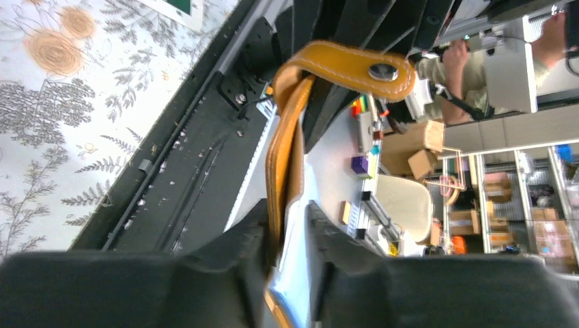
In camera coordinates, the spot at pixel x=248, y=106 has a depth of 471 millimeters.
In camera coordinates, the spot at pixel x=362, y=38 has a depth of 112 millimeters.
In camera coordinates, the spot at pixel x=56, y=50 has a depth of 274 millimeters.
In camera coordinates, the spot at pixel x=547, y=137 has a depth of 3517 millimeters.
